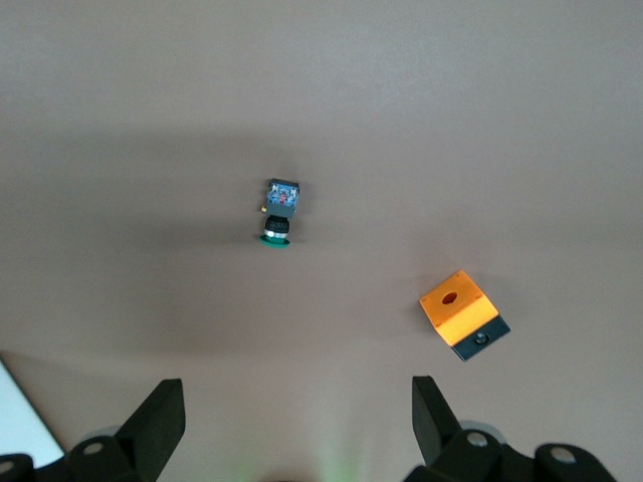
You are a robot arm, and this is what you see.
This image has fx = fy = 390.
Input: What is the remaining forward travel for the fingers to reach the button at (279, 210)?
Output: approx. 302 mm
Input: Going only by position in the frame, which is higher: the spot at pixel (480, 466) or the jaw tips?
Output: the jaw tips
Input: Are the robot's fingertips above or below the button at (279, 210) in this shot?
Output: below
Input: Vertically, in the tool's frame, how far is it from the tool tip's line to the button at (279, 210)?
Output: up 63 mm
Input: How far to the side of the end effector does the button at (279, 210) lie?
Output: left 38 mm
